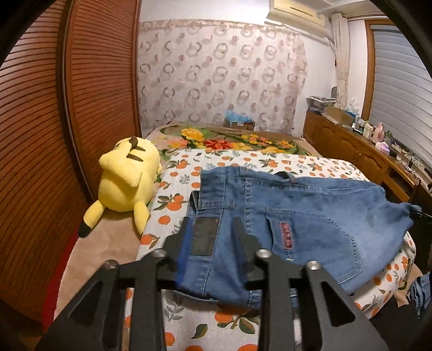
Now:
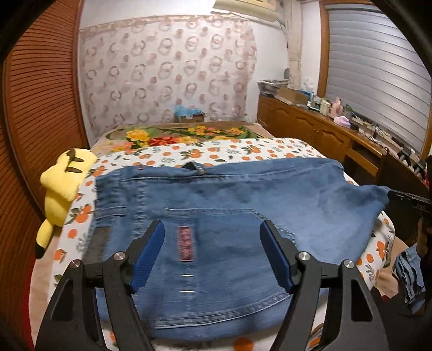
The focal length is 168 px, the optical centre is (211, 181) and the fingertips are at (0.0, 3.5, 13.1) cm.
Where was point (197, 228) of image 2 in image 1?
[293, 224]
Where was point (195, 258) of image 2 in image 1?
[294, 246]
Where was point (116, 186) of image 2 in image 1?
[222, 182]
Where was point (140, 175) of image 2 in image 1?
[245, 175]
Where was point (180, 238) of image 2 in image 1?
[283, 231]
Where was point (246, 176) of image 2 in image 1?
[321, 190]
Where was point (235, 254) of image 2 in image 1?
[320, 245]
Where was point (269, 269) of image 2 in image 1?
[341, 258]
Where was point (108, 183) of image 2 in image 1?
[214, 178]
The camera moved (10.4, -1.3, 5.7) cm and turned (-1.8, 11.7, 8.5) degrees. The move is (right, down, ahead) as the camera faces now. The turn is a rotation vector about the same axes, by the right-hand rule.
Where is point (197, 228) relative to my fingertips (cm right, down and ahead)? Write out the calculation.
In image 1: (293, 224)
Lens distortion: too large to triangulate
Depth by eye ≈ 20.1 cm
Right of the camera = (x − centre x) × depth / focal length = (197 − 211) × 20.1 / 168 = -1.7 cm
Down from the camera = (y − centre y) × depth / focal length = (228 − 181) × 20.1 / 168 = 5.6 cm
Offset = (right, down, depth) − fingertips = (-1.7, 5.6, 20.1) − (0.0, 3.5, 13.1) = (-1.7, 2.1, 7.0) cm
Between the fingers? no
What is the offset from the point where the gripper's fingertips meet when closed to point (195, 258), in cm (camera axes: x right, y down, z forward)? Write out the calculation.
In image 1: (294, 246)
Lens distortion: too large to triangulate
Depth by eye ≈ 17.0 cm
Right of the camera ≈ -1.7 cm
Down from the camera ≈ 8.4 cm
Offset = (right, down, depth) − fingertips = (-1.7, 8.4, 17.0) − (0.0, 3.5, 13.1) = (-1.7, 4.9, 3.9) cm
Between the fingers? no
